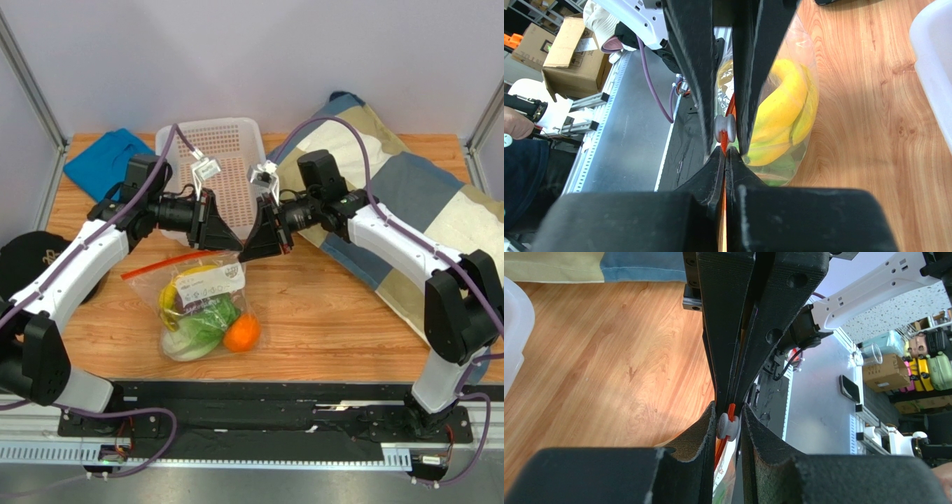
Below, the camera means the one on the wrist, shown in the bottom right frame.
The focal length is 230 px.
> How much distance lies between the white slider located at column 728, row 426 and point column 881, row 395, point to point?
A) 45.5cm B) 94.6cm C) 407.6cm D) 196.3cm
C) 407.6cm
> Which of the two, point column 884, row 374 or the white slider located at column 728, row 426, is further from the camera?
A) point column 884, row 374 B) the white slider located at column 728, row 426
A) point column 884, row 374
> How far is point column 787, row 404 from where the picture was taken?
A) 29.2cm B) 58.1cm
B) 58.1cm
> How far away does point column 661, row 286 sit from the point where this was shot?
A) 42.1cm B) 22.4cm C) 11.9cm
A) 42.1cm
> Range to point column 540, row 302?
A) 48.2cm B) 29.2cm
B) 29.2cm
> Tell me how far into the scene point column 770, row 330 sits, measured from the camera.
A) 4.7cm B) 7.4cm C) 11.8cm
C) 11.8cm
